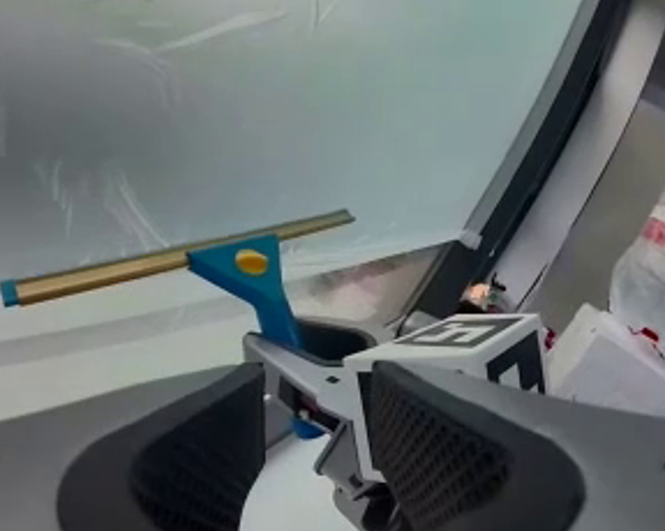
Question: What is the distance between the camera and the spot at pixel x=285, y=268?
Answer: It's 41.0 cm away.

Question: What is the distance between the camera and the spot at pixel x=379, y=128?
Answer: It's 37.1 cm away.

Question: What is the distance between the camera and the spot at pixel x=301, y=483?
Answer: It's 62.4 cm away.

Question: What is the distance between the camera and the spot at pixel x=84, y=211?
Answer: It's 18.5 cm away.

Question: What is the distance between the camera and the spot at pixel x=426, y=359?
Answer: It's 14.5 cm away.

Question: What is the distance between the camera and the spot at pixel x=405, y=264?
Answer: It's 124.9 cm away.

